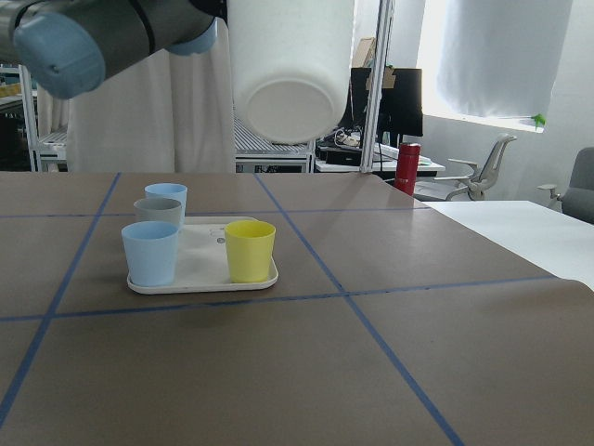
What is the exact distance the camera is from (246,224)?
0.662 m

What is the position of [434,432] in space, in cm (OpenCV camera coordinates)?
(12.7, 19.6, 39.9)

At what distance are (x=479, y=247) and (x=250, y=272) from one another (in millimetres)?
493

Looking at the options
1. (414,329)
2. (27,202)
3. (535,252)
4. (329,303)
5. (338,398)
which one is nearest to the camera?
(338,398)

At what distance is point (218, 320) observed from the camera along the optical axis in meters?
0.555

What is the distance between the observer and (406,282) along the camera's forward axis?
0.696 metres

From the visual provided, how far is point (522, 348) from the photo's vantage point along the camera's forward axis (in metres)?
0.535

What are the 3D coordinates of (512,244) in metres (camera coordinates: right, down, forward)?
(0.597, 0.065, 1.194)

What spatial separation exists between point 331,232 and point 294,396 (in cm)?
49.1

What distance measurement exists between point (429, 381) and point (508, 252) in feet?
1.585

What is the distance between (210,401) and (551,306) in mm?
523

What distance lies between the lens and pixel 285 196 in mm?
1135

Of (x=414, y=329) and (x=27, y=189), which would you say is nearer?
(x=414, y=329)

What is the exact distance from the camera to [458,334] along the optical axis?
55.9 centimetres

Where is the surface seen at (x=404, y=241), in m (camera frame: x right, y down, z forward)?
(0.215, 0.040, 0.871)

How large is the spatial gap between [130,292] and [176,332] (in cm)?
12.7

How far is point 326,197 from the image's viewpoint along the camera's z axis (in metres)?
1.149

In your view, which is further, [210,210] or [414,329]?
[210,210]

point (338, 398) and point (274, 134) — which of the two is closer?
point (274, 134)

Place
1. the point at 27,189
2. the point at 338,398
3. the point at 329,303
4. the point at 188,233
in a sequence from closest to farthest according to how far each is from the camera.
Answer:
the point at 338,398 → the point at 329,303 → the point at 188,233 → the point at 27,189

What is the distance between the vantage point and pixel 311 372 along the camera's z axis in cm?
46.8

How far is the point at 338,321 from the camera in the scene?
570mm

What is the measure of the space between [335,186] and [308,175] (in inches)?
5.71
